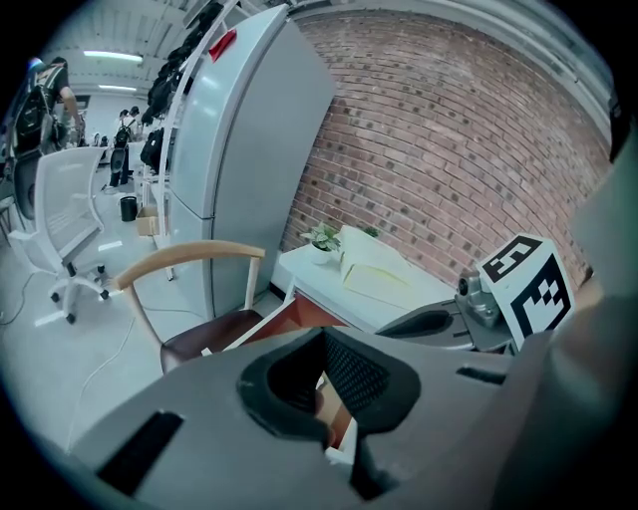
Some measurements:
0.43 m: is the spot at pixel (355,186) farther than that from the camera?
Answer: yes
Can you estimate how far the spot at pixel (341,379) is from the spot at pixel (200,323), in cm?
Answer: 104.0
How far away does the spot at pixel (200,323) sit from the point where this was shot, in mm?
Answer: 722
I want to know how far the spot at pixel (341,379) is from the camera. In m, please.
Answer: 0.080
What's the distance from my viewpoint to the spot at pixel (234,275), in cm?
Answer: 76.4
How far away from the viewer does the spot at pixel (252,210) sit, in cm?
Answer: 66.4
